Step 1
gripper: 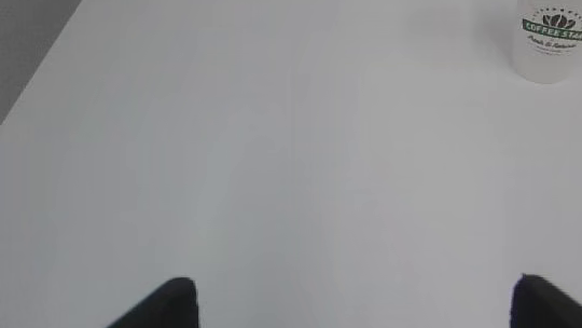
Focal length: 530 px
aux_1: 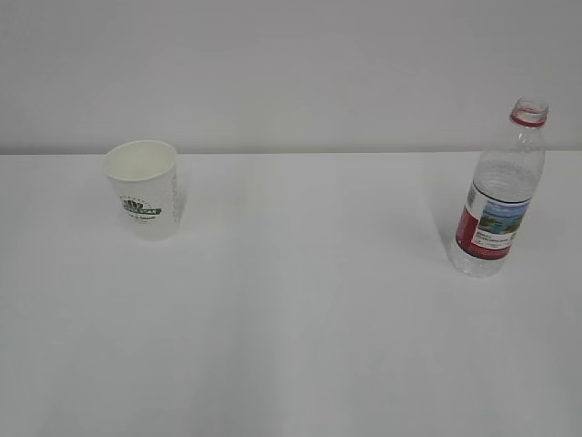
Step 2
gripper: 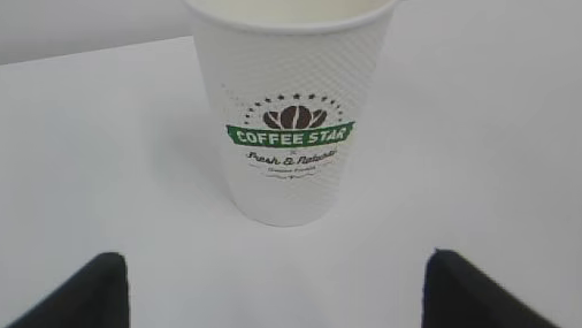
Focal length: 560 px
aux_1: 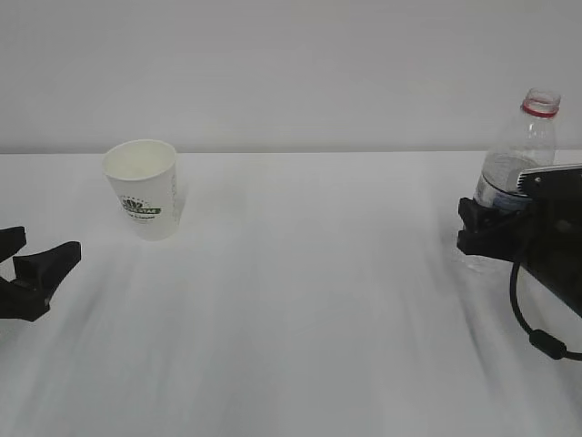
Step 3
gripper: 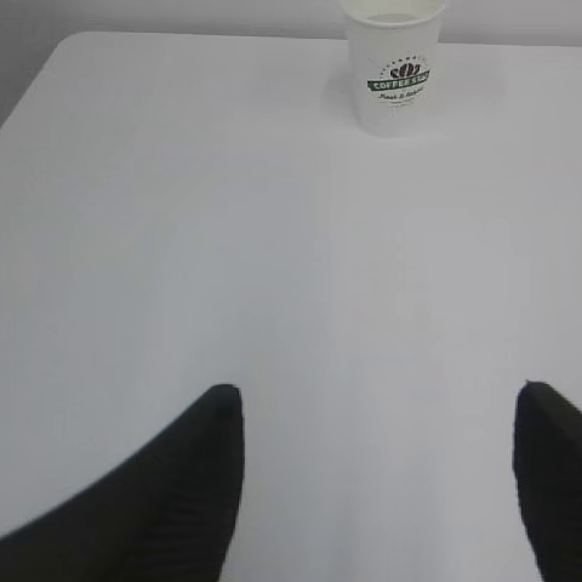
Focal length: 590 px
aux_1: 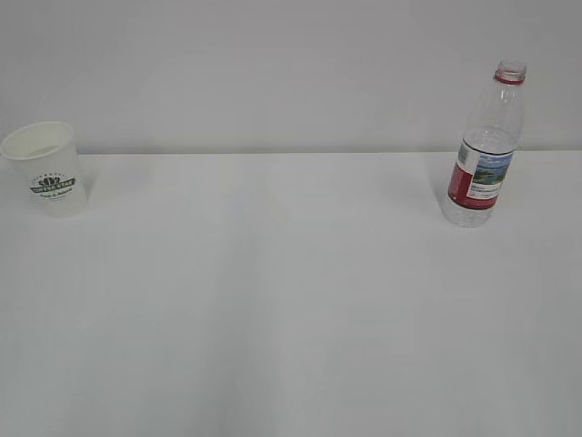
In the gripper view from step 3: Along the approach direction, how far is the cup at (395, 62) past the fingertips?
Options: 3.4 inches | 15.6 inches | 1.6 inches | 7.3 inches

15.6 inches

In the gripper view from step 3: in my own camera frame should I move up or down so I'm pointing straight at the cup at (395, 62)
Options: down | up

up

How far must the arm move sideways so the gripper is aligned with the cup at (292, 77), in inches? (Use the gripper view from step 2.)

Right by 0.3 inches

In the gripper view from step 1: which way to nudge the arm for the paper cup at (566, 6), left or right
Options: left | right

right

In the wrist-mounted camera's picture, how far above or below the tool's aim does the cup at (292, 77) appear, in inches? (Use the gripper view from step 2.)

Up by 0.7 inches

